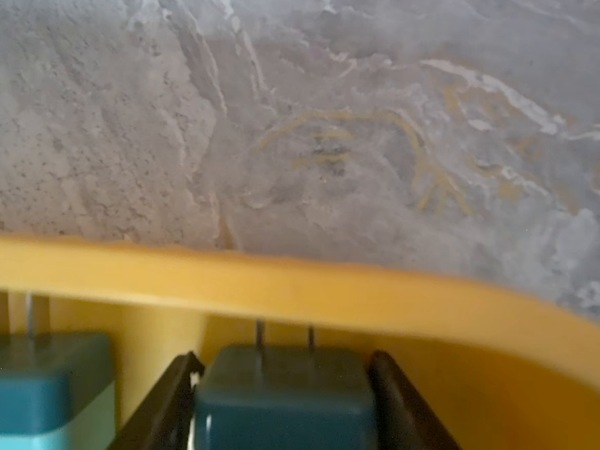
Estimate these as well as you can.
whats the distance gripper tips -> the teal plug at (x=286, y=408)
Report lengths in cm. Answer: The teal plug at (x=286, y=408) is 2.3 cm away.
